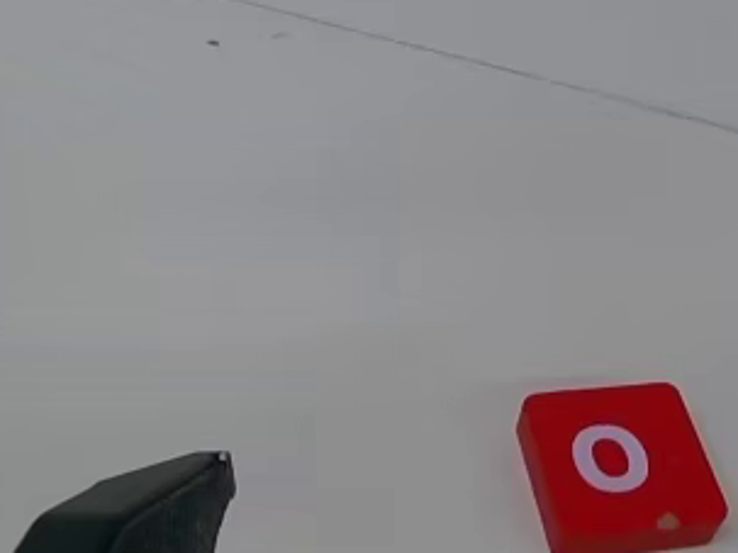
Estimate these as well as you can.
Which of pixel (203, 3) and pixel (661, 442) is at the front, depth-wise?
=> pixel (661, 442)
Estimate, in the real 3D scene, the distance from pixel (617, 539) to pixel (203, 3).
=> 18.6 centimetres
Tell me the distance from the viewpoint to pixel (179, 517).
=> 8.8 centimetres
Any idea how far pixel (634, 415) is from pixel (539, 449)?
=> 1.9 centimetres
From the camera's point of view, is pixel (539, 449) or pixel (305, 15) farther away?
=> pixel (305, 15)
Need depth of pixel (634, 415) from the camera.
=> 16.5 centimetres
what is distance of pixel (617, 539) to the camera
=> 15.0 centimetres
